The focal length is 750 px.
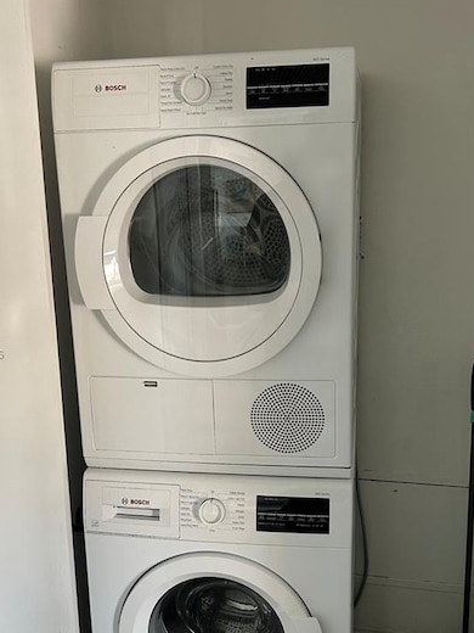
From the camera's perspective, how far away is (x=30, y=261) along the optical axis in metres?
1.58

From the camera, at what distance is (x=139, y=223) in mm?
1765

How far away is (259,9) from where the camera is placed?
2.19 metres

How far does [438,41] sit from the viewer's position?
6.85 ft

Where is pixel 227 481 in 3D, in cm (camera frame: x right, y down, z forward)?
(-2, 39, 178)

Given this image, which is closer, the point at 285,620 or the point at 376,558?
the point at 285,620

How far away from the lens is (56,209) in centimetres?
192

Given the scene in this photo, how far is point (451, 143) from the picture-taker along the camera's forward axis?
6.96 ft

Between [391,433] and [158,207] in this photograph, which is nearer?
[158,207]

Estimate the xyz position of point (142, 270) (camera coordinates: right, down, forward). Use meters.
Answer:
(-0.22, -0.11, 1.79)

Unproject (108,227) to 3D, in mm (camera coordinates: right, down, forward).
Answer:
(-288, -200, 1705)

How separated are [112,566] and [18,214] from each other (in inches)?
34.4

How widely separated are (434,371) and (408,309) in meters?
0.20

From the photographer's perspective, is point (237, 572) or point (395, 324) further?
point (395, 324)

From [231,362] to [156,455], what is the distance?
0.32 meters

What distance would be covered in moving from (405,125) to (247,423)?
0.98 m

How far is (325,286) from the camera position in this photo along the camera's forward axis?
167 cm

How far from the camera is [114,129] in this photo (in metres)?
1.69

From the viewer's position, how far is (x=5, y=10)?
57.9 inches

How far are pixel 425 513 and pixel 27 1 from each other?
1.77m

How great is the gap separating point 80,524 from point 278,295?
2.80ft
